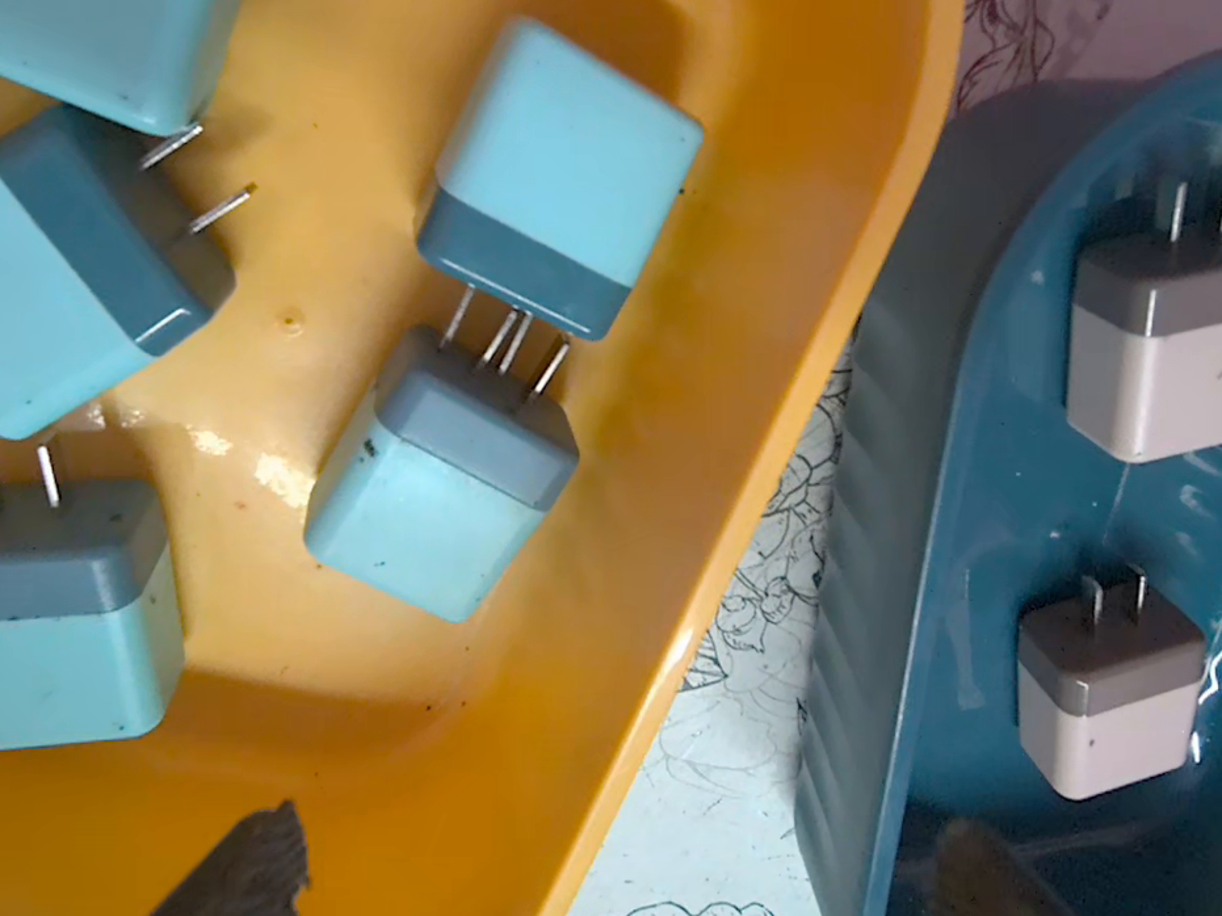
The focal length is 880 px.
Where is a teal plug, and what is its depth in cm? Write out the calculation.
Position in the image: (36, 584)
Edges: (28, 498), (54, 744)
Apparent size = √((54 - 28)² + (744 - 498)²) = 247 px
Actual size ≈ 4.8 cm
Distance from the camera = focal length × actual size / apparent size = 880 × 4.8 / 247 = 17.1 cm
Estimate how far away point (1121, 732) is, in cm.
24.1
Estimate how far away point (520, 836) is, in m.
0.186
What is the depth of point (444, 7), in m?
0.173
